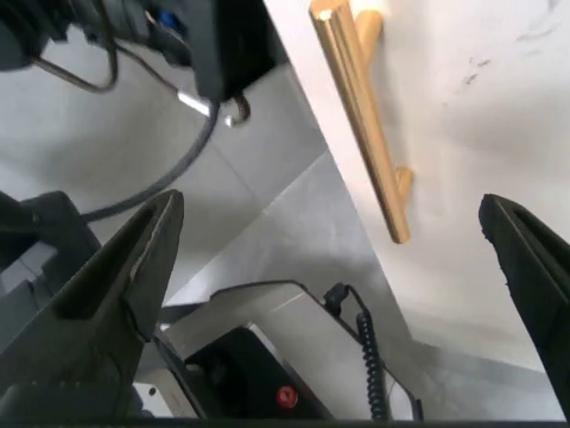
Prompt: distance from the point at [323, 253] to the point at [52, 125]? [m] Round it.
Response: 0.55m

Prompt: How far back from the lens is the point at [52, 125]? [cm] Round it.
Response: 61cm

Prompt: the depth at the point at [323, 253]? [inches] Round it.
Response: 33in

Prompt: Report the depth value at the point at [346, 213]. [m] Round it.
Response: 0.87m

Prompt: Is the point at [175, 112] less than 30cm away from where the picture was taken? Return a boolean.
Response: False

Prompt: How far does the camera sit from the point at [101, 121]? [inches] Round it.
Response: 25in

